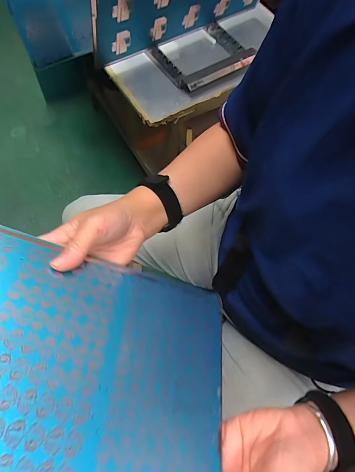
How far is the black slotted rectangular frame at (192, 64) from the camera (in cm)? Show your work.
Opposite edges: (176, 85), (254, 48)
Physical size ≈ 19.5 cm
Apparent size = √((254 - 176)² + (85 - 48)²) = 86 px
Focal length ≈ 310 px
Distance from the camera = focal length · physical size / apparent size = 310 · 19.5 / 86 = 70.3 cm
